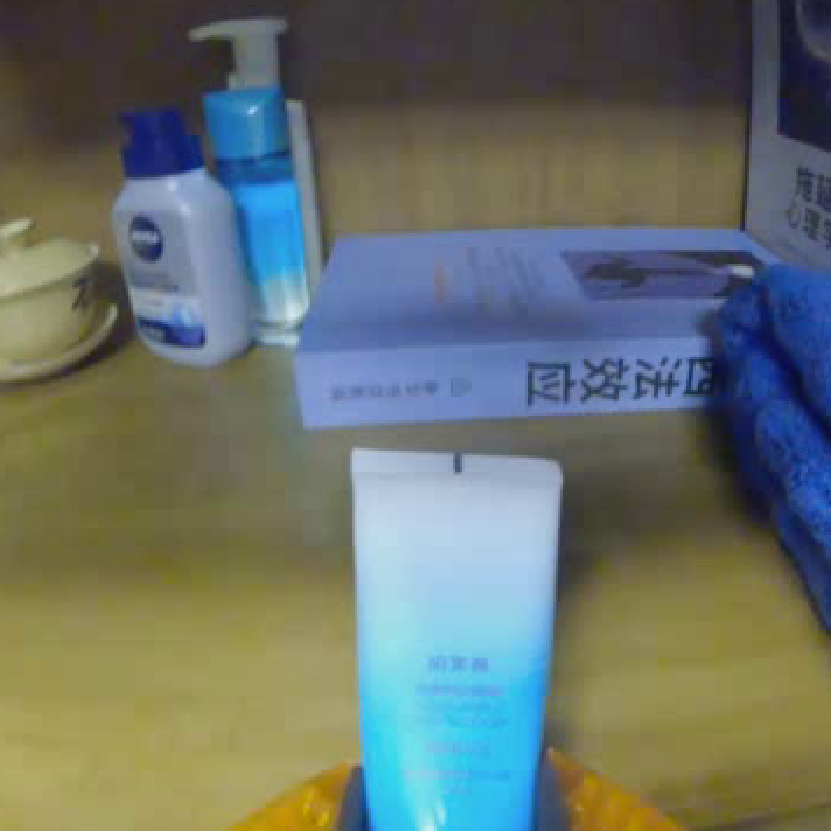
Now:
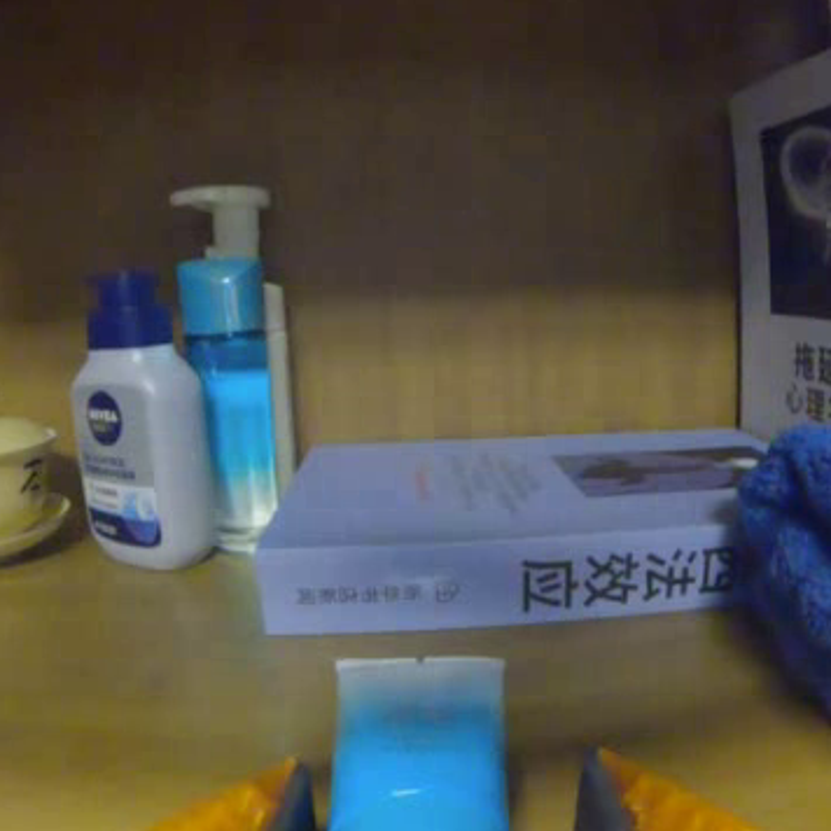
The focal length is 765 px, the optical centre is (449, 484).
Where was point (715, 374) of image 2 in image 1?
[722, 176]
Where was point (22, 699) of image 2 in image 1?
[103, 505]
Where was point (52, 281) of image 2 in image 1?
[79, 107]
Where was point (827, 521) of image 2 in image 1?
[788, 358]
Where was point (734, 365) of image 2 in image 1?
[741, 170]
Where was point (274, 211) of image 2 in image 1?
[292, 34]
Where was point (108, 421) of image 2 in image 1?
[149, 241]
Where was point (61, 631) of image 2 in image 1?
[126, 438]
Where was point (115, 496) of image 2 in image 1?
[161, 305]
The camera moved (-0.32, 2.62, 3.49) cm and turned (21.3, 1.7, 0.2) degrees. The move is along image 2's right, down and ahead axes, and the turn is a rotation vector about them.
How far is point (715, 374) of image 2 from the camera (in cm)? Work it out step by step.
In image 1: (722, 176)
Lens distortion: too large to triangulate
Estimated depth ~ 40.6 cm
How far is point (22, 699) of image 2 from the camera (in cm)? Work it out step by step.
In image 1: (103, 505)
Lens distortion: too large to triangulate
Estimated depth ~ 19.3 cm
